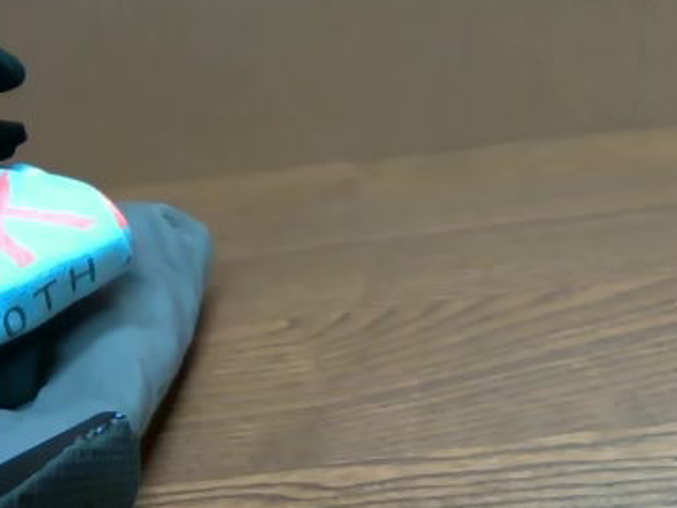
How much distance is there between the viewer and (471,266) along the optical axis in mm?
428

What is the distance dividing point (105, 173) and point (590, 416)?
0.539m

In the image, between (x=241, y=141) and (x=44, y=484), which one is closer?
(x=44, y=484)

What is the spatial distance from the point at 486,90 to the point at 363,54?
122mm

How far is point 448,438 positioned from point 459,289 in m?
0.126

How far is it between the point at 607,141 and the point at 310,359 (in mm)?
369

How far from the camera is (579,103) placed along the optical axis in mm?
571

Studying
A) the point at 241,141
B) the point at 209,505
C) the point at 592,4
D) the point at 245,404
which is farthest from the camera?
the point at 241,141

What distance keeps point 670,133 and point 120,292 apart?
19.52 inches

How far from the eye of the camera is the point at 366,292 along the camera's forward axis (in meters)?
0.424

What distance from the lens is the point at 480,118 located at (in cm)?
59.0

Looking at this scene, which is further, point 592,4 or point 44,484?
point 592,4

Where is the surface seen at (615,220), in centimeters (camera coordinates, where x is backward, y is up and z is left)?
(-44.0, 2.5, -20.9)

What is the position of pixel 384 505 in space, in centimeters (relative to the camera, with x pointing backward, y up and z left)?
(-28.2, -11.3, -2.1)

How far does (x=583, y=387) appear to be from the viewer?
0.313 metres

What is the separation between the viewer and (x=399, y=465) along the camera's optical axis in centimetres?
29.9

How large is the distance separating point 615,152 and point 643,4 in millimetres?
137

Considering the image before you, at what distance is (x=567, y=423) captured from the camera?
0.972 ft

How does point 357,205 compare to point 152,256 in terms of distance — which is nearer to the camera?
point 152,256

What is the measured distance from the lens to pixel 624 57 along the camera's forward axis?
1.783ft

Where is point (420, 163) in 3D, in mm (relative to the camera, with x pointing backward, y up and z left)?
(-588, 87, -79)

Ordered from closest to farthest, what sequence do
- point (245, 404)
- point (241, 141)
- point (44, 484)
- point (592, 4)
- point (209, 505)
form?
point (44, 484) → point (209, 505) → point (245, 404) → point (592, 4) → point (241, 141)

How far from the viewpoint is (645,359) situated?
32.0 cm
